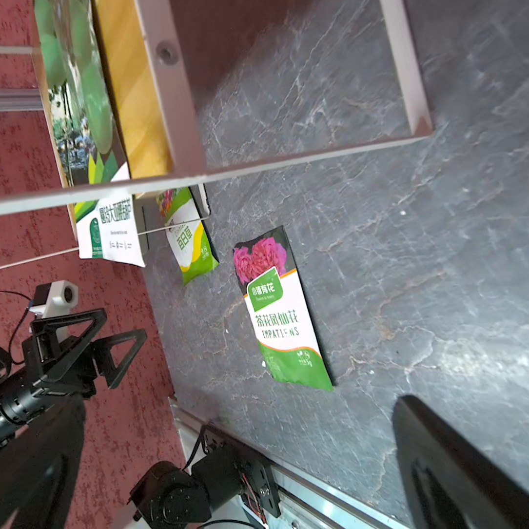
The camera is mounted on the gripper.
Check the distance from my fingertips to the seed bag at (75, 111).
1. 185mm
2. 391mm
Answer: 1
